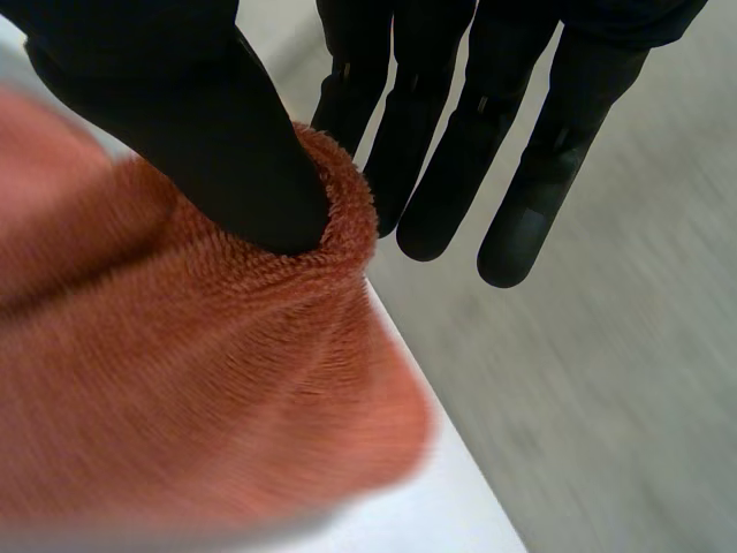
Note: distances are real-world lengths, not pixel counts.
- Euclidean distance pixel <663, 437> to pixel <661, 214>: 0.262 m
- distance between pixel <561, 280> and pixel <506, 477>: 0.263 m
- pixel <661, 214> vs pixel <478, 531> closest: pixel <478, 531>
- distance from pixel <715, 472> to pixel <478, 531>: 0.267 m
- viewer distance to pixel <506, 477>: 0.577 m
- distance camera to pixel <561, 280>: 0.589 m
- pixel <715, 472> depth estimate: 0.485 m
